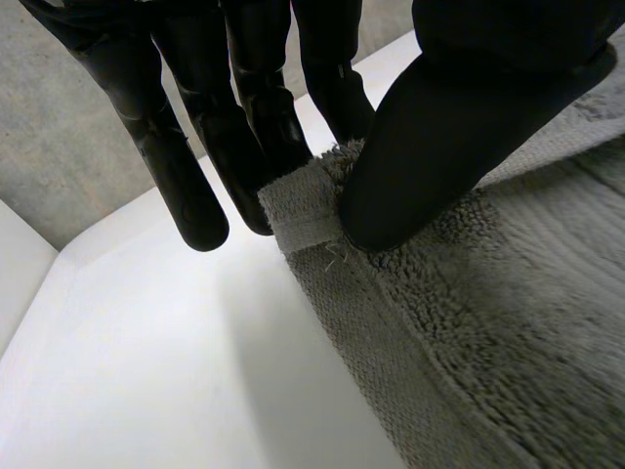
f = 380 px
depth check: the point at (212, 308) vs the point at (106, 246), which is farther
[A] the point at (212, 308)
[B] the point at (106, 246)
[B]
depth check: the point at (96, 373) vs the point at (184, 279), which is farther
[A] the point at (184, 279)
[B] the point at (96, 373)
[A]
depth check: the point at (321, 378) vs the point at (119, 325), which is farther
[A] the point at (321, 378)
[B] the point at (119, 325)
[B]
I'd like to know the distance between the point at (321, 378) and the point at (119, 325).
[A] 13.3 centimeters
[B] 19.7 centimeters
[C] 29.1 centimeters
[B]
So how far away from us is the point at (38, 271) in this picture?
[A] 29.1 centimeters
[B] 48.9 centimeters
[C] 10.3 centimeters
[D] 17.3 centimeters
[B]
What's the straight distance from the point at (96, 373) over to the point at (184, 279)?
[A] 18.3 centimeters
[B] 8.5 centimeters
[B]
